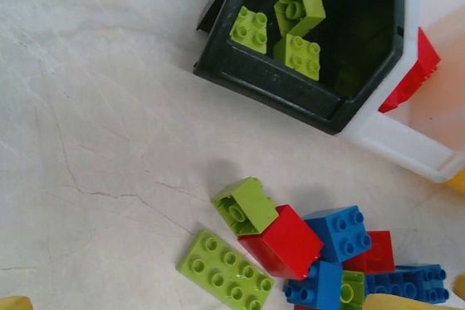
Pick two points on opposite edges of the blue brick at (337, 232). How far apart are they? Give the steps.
Actual span ≈ 3.1 cm
Edge pixels: (321, 240), (363, 221)
Apparent span = √((363 − 321)² + (240 − 221)²) = 46 px
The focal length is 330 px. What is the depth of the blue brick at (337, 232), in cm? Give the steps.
Distance = focal length × actual span ÷ apparent span = 330 × 3.1 ÷ 46 = 22.2 cm
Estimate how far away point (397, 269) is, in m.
0.267
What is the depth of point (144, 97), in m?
0.222
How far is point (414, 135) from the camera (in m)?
0.253
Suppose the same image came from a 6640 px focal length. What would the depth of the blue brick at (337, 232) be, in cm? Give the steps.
Distance = focal length × actual span ÷ apparent span = 6640 × 3.1 ÷ 46 = 447.5 cm
